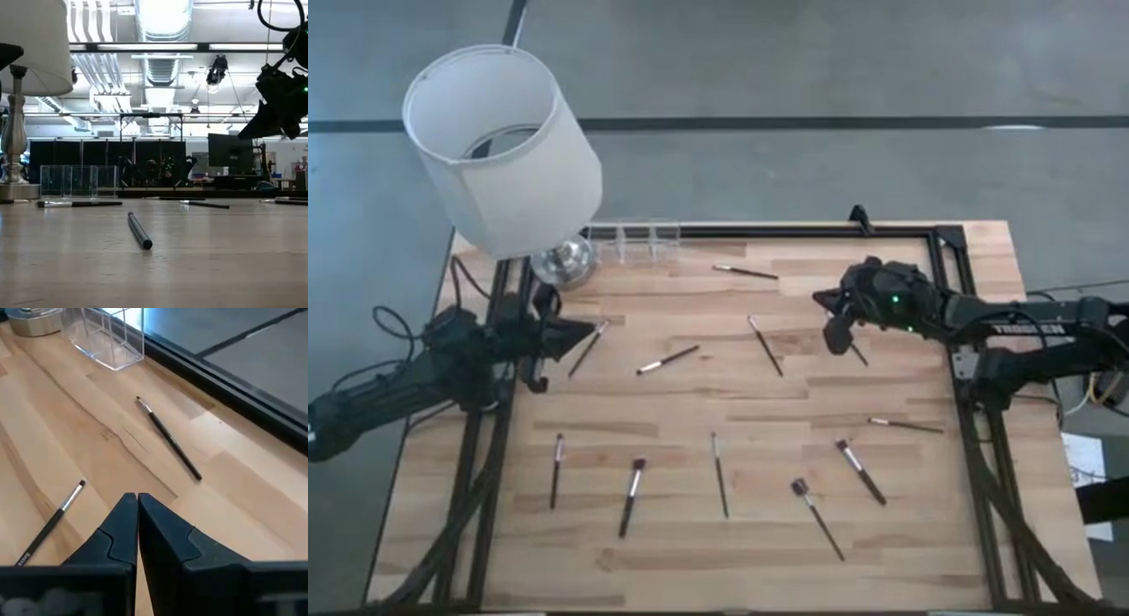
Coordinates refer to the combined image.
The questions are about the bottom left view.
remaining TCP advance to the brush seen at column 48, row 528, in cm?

approx. 10.9 cm

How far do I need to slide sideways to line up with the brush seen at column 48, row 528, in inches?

left: 2.7 in

